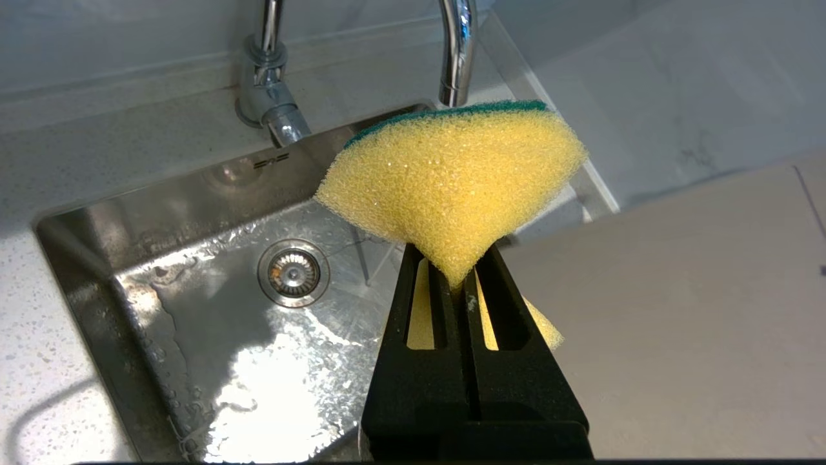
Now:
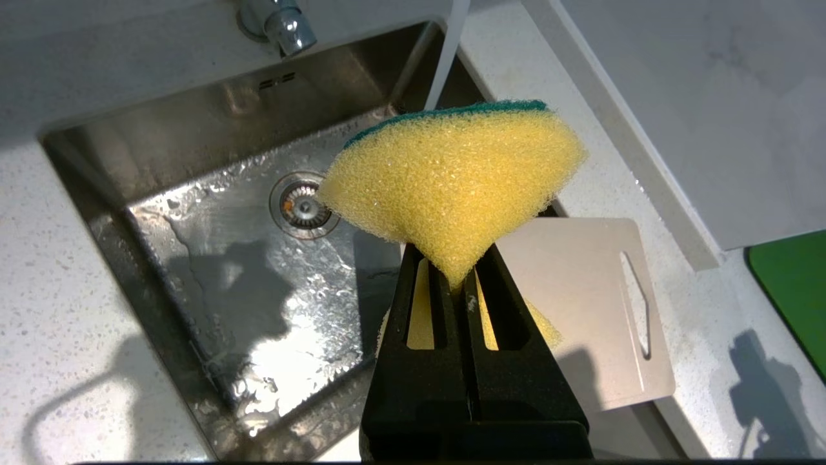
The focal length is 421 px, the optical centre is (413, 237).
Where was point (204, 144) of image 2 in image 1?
[197, 216]
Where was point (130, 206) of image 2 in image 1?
[118, 275]
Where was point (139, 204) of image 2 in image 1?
[126, 272]
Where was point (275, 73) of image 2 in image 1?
[269, 155]
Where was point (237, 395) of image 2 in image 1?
out of view
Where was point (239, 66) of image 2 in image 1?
[235, 150]
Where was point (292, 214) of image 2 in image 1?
[279, 281]
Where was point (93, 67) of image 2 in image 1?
[93, 154]
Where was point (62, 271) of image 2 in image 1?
[43, 362]
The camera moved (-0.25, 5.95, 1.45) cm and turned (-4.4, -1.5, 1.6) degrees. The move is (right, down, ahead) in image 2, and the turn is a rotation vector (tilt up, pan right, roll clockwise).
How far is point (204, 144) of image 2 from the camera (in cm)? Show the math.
In image 1: (197, 216)
Lens distortion: small
With the camera's turn undone = (197, 216) rotated by (4.4, 1.5, -1.6) degrees = (209, 190)
Disparity in y = 190 - 144 = 46 px
Pixels from centre = 190 - 237 = -47 px
Depth = (focal length * move down - pixels from centre * move ahead) / disparity = (421 * 5.95 - (-47) * 1.45) / 46 = (2504.95 - (-68.15)) / 46 = 2573.1 / 46 = 55.9 cm
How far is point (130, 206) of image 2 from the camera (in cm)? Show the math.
In image 1: (118, 275)
Lens distortion: small
With the camera's turn undone = (118, 275) rotated by (4.4, 1.5, -1.6) degrees = (136, 250)
Disparity in y = 250 - 206 = 44 px
Pixels from centre = 250 - 237 = 13 px
Depth = (focal length * move down - pixels from centre * move ahead) / disparity = (421 * 5.95 - 13 * 1.45) / 44 = (2504.95 - 18.85) / 44 = 2486.1 / 44 = 56.5 cm
